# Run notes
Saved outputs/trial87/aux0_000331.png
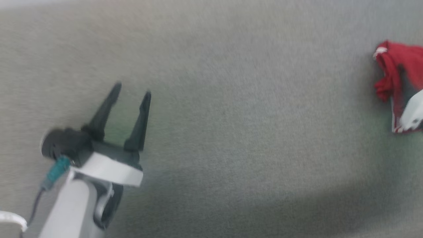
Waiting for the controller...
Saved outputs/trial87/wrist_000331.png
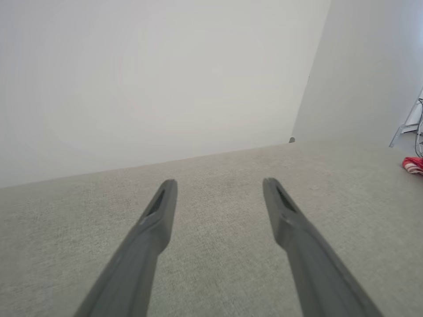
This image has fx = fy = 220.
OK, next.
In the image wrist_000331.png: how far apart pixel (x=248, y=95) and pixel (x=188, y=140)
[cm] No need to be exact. 20
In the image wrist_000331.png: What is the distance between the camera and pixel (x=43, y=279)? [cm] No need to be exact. 17
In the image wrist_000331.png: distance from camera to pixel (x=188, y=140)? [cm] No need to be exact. 55
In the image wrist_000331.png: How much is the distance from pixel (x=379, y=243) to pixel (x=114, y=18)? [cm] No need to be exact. 49
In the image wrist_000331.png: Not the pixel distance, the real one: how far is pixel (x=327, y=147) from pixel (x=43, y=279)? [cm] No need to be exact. 49
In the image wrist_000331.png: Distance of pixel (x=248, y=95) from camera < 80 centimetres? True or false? true
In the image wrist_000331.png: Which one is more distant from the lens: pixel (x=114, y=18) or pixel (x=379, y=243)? pixel (x=114, y=18)
